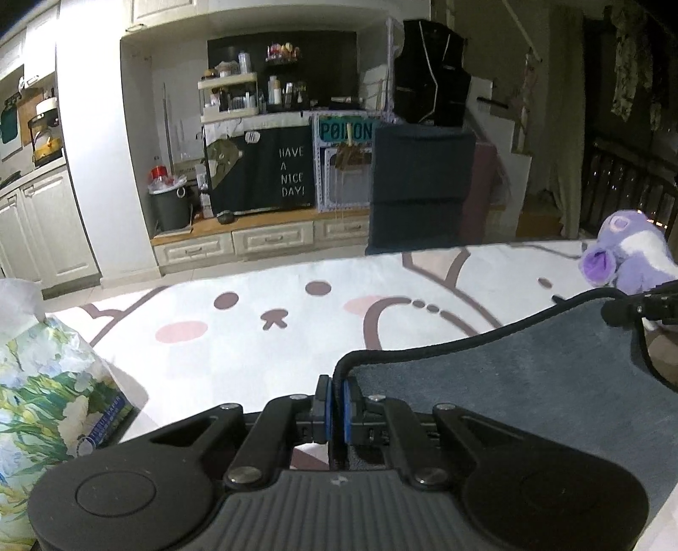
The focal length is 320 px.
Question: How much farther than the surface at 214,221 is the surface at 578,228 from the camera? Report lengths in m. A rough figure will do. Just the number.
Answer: 0.4

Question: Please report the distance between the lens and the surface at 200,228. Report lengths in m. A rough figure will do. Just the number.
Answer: 1.7

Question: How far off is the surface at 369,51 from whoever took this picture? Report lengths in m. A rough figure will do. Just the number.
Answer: 1.5

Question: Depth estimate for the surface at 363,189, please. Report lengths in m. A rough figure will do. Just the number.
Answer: 1.8

